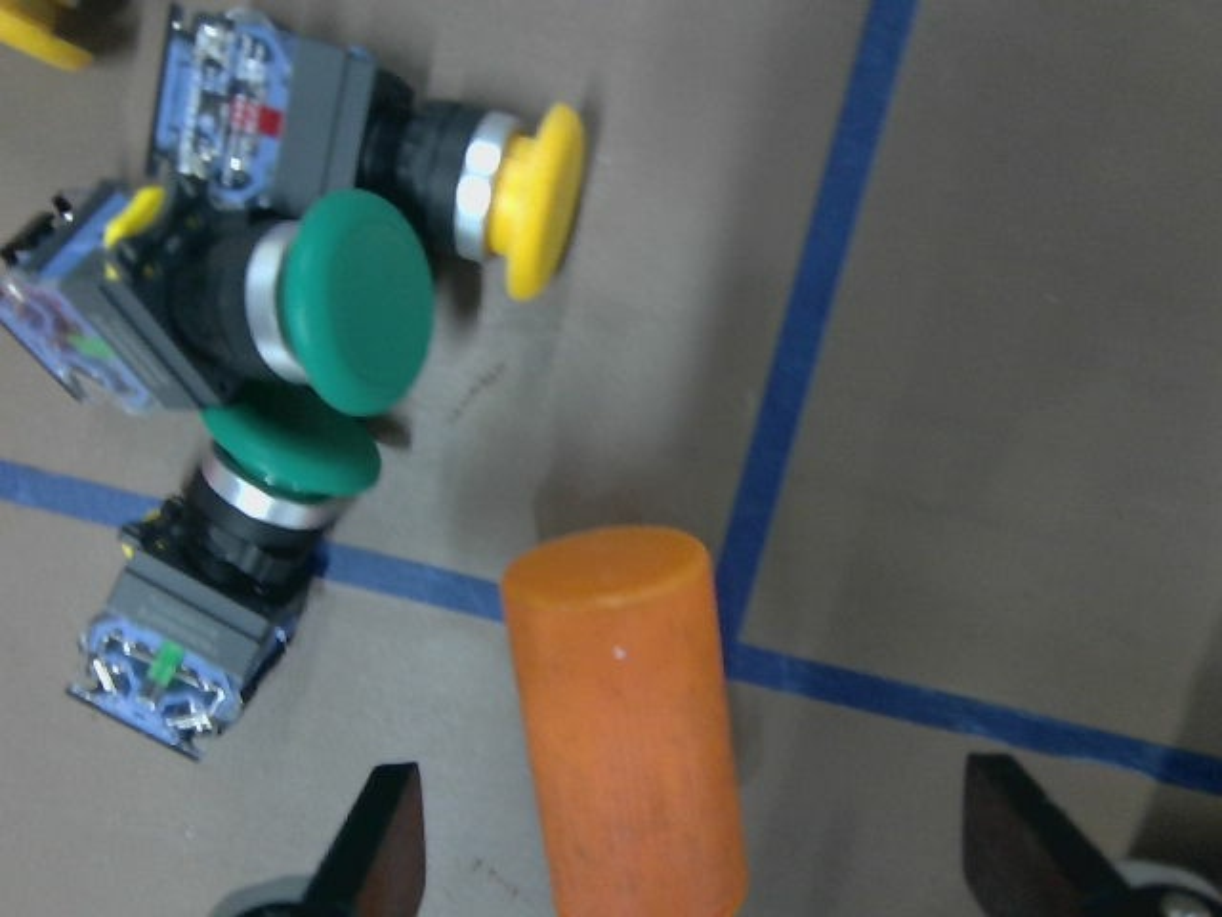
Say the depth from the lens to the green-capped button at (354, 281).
15.3 cm.
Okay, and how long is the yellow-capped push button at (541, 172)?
3.7 cm.
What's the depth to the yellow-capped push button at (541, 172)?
16.7 cm.
